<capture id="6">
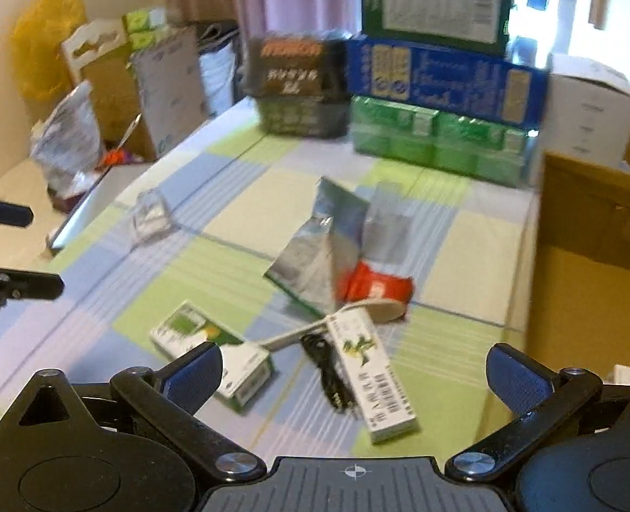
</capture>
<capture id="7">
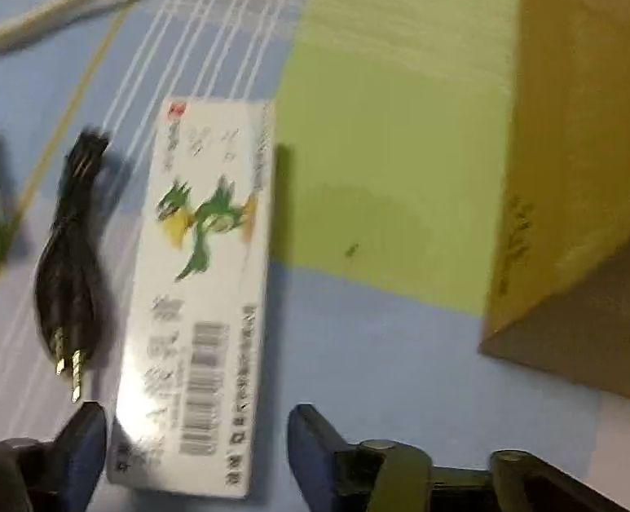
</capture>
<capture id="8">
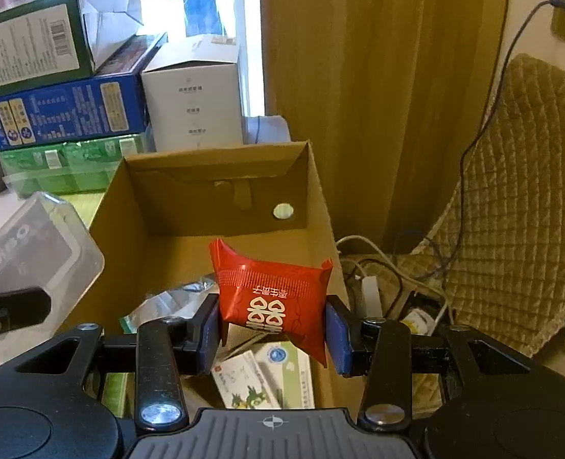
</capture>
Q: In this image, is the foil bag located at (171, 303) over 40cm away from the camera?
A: no
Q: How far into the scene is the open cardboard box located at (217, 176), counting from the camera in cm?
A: 40.7cm
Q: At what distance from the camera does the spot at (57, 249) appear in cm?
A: 16.6cm
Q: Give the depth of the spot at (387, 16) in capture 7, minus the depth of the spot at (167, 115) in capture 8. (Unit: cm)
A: -23.8cm
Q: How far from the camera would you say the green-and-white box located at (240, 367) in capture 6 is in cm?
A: 32.7cm
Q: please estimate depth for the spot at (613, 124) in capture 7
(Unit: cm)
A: 12.3cm
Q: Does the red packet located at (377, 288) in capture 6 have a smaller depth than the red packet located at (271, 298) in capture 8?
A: no
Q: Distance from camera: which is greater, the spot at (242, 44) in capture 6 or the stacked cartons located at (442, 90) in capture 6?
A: the spot at (242, 44) in capture 6
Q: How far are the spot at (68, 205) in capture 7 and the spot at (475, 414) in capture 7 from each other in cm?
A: 15.0cm
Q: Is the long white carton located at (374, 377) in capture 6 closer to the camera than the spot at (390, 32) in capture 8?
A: yes
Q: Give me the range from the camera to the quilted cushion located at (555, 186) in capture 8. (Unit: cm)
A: 48.3cm
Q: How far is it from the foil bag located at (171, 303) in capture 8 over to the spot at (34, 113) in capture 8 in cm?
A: 36.4cm
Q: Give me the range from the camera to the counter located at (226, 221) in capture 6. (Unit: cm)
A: 51.9cm
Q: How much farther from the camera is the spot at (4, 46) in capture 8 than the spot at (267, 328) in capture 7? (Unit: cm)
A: 17.1cm
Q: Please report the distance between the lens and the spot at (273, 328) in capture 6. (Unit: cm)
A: 39.4cm
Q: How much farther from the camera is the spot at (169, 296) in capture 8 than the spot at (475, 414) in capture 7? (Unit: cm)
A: 13.2cm
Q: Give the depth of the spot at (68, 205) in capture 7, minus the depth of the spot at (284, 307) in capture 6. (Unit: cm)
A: -22.2cm
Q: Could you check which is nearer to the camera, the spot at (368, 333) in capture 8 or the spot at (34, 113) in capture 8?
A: the spot at (368, 333) in capture 8
